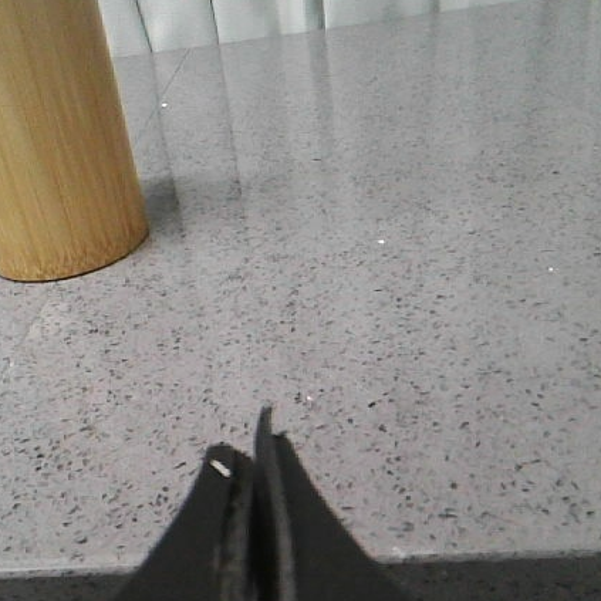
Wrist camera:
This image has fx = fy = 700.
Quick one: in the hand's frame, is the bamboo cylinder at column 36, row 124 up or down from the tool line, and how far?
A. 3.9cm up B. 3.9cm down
A

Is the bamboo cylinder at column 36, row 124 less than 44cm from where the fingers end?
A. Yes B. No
A

